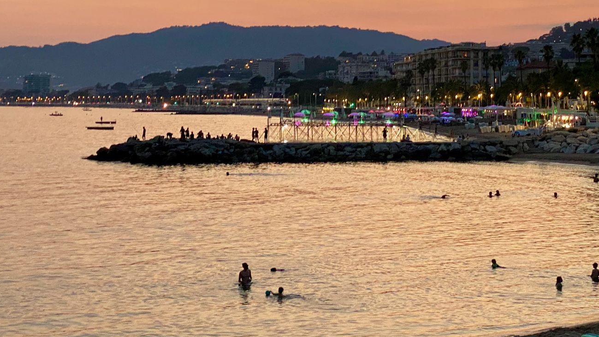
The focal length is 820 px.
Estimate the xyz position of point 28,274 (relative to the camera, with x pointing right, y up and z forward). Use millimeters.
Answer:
(-9056, -3543, 28343)

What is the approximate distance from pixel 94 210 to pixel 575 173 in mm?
37387

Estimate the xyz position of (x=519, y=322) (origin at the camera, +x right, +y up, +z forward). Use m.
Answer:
(5.39, -3.78, 19.89)

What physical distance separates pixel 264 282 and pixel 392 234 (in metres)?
10.9

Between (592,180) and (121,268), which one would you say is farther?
(592,180)

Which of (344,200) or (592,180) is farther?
(592,180)

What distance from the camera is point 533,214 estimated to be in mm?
40813

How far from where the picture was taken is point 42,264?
3019 cm

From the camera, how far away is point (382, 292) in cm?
2403

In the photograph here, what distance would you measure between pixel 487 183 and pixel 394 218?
1945 cm

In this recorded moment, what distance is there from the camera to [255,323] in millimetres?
21150

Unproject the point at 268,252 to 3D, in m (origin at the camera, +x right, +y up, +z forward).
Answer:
(-1.17, -3.18, 31.25)

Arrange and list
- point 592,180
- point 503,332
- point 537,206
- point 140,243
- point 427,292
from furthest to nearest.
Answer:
1. point 592,180
2. point 537,206
3. point 140,243
4. point 427,292
5. point 503,332

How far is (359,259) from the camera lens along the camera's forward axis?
29460 mm

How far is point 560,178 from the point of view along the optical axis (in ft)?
196

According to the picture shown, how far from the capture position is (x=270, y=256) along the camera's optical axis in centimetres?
3055

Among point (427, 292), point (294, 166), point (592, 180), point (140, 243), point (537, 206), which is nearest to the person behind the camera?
point (427, 292)

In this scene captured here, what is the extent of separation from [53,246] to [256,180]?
30347 mm

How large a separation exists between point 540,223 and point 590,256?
28.6 ft

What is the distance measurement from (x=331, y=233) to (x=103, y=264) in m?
10.4

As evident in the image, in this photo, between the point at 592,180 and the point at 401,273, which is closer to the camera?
the point at 401,273

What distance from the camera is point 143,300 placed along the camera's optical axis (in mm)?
23905

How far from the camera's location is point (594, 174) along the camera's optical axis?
6035cm
